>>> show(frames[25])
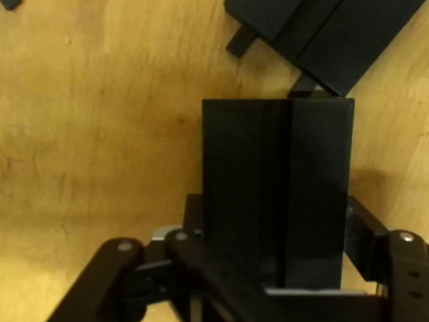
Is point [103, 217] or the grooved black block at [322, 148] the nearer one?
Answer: grooved black block at [322, 148]
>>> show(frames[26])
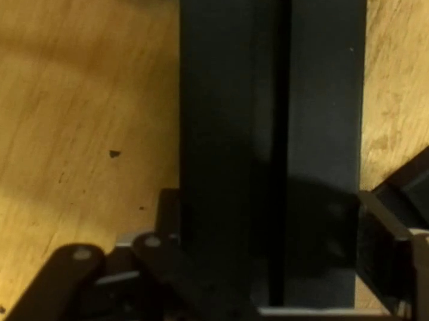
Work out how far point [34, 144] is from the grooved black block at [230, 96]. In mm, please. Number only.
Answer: 94
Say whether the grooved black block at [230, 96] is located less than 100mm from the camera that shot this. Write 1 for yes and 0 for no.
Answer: 0
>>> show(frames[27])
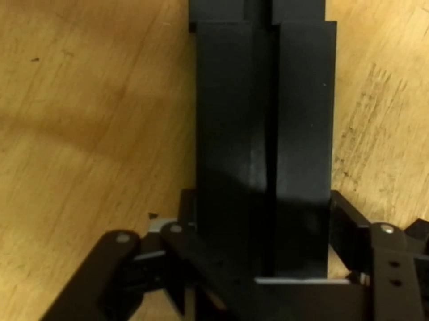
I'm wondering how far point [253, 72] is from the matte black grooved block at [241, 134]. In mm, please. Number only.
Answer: 31
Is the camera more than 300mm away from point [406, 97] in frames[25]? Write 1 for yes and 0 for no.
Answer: 0
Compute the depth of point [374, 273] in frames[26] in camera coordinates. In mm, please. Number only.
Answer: 146
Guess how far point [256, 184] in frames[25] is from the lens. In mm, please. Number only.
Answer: 150
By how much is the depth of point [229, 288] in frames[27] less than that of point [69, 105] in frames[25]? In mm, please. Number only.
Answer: 85
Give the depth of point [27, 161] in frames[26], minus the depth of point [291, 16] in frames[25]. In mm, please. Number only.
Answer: 39
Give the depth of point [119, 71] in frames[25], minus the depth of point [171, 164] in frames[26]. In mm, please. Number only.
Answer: -31
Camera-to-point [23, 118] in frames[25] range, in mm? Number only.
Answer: 171
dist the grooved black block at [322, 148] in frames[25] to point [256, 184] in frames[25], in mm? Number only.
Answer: 31
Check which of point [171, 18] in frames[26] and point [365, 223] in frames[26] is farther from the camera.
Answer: point [171, 18] in frames[26]
